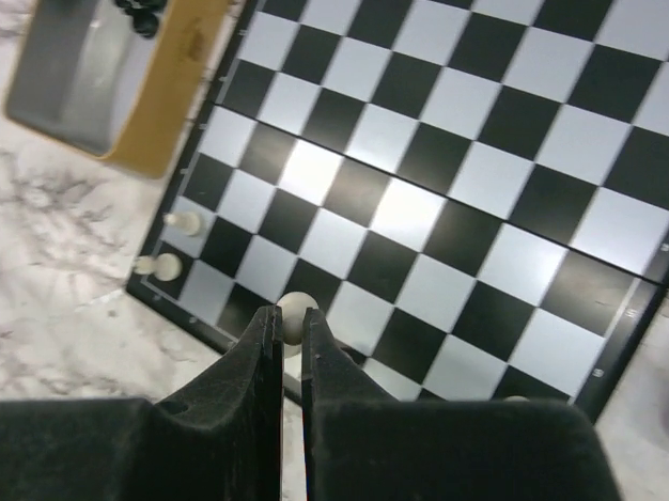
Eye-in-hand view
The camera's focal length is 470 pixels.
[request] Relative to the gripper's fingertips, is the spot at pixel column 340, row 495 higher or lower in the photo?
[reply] Lower.
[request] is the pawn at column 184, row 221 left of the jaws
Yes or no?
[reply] Yes.
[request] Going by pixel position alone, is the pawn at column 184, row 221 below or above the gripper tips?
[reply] Above.
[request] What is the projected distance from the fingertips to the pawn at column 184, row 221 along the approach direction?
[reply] 12.4 cm.
